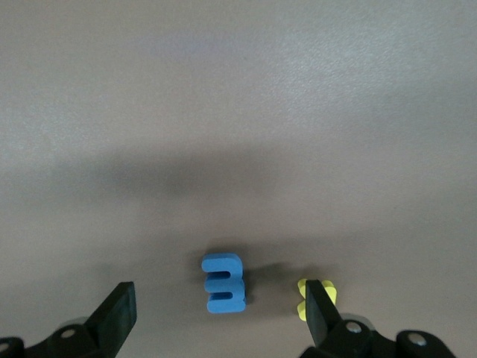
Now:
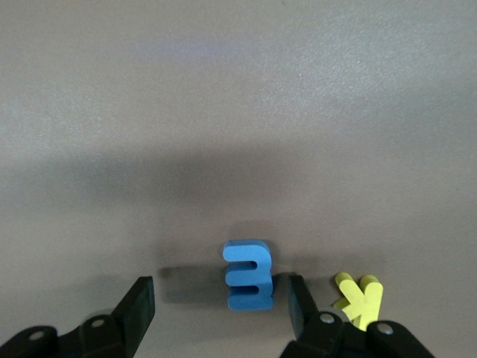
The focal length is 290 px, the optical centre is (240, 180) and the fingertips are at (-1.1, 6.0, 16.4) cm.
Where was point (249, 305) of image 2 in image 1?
[225, 308]
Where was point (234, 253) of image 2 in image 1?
[211, 265]
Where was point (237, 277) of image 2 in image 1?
[214, 284]
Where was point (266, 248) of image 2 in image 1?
[238, 260]
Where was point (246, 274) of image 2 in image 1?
[221, 282]
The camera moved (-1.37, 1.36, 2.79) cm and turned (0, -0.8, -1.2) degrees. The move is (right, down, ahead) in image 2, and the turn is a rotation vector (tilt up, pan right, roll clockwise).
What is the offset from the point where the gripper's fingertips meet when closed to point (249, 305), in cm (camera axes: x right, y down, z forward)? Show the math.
Same point in image 1: (225, 308)
Lens distortion: small
Corrected for the turn = (225, 308) rotated by (0, 0.8, 1.2) degrees = (226, 308)
Shift in x = 226 - 249 = -23 px
Pixels from centre = 226 - 240 = -14 px
Depth = (focal length * move right - pixels from centre * move ahead) / shift = (290 * (-1.37) - (-14) * 2.79) / (-23) = (-397.3 - (-39.06)) / (-23) = -358.24 / (-23) = 15.6 cm
Right of the camera = (x - centre x) * depth / focal length = (249 - 240) * 15.6 / 290 = 0.5 cm
Down from the camera = (y - centre y) * depth / focal length = (305 - 180) * 15.6 / 290 = 6.7 cm
From the fingertips = (right, down, depth) - fingertips = (0.5, 6.7, 15.6) - (-1.1, 6.0, 16.4) = (1.6, 0.7, -0.8) cm
Between the fingers? yes
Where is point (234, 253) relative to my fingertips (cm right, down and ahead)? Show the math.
Same point in image 1: (211, 265)
Lens distortion: small
Corrected for the turn = (211, 265) rotated by (0, 0.8, 1.2) degrees = (213, 264)
Shift in x = 213 - 234 = -21 px
Pixels from centre = 213 - 240 = -27 px
Depth = (focal length * move right - pixels from centre * move ahead) / shift = (290 * (-1.37) - (-27) * 2.79) / (-21) = (-397.3 - (-75.33)) / (-21) = -321.97 / (-21) = 15.3 cm
Right of the camera = (x - centre x) * depth / focal length = (234 - 240) * 15.3 / 290 = -0.3 cm
Down from the camera = (y - centre y) * depth / focal length = (253 - 180) * 15.3 / 290 = 3.9 cm
From the fingertips = (right, down, depth) - fingertips = (-0.3, 3.9, 15.3) - (-1.1, 6.0, 16.4) = (0.8, -2.1, -1.1) cm
Between the fingers? no
